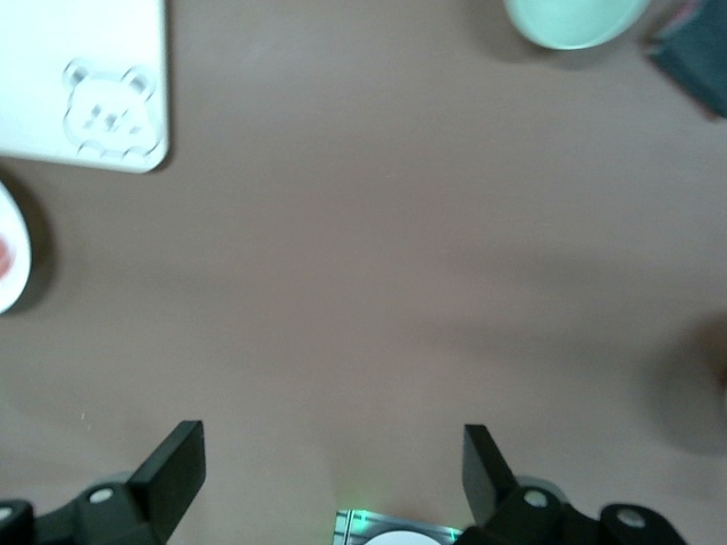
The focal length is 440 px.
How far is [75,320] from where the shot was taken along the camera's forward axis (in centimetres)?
59.8

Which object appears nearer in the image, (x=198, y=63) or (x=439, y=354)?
(x=198, y=63)

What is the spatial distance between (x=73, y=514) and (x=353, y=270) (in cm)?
44.2

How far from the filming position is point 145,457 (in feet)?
2.164

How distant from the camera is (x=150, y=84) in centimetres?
48.5

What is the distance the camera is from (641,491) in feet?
1.937

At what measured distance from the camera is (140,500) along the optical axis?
112 millimetres

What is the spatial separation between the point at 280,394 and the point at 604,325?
0.424 m

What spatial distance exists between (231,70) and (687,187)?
510mm

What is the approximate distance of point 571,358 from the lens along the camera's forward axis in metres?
0.541

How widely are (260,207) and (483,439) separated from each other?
441mm

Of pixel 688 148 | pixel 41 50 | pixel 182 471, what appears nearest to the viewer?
pixel 182 471

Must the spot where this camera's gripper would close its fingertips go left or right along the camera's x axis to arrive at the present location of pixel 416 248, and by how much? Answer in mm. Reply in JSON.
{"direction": "right", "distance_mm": 69}

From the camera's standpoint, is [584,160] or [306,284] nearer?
[584,160]

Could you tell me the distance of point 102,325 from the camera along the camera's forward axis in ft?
1.954

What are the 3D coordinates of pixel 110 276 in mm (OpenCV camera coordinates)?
(-334, 3, 571)

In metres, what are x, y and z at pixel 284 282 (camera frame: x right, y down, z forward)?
(-0.102, 0.010, 0.548)

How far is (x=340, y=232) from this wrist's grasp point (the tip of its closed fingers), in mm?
375

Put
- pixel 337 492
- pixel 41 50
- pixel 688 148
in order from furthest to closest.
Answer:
1. pixel 337 492
2. pixel 41 50
3. pixel 688 148

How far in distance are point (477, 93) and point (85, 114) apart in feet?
1.457

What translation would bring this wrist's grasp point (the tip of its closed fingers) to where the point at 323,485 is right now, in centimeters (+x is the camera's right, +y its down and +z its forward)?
(-5.3, 25.0, 47.8)

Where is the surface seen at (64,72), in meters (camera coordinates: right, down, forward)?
(-0.341, -0.229, 0.492)

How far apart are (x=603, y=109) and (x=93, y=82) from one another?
0.557m

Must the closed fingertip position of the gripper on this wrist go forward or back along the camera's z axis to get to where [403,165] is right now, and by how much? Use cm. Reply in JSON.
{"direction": "forward", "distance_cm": 32.6}

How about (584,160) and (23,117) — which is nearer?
(584,160)

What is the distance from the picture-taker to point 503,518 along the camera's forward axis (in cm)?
9.8

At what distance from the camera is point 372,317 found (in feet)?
1.808
